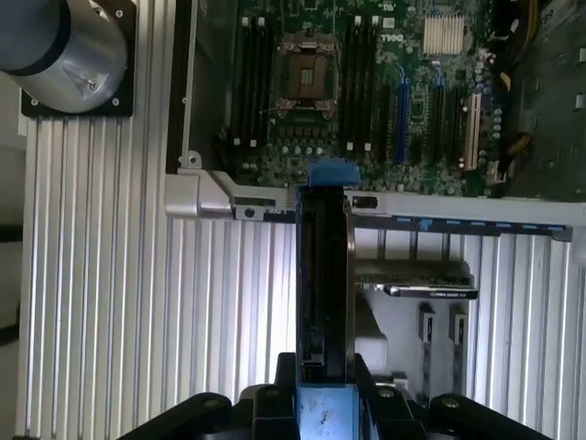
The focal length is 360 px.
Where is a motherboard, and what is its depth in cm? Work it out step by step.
Pixel: (381, 84)
Endpoints: (233, 86), (497, 99)
Span in the image = sqrt((497 - 233)^2 + (99 - 86)^2) = 264 px
True span: about 31.6 cm
Distance from the camera = focal length * true span / span in the image = 360 * 31.6 / 264 = 43.1 cm
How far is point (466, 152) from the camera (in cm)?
42.1
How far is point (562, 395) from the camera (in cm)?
43.3
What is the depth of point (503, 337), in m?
0.439
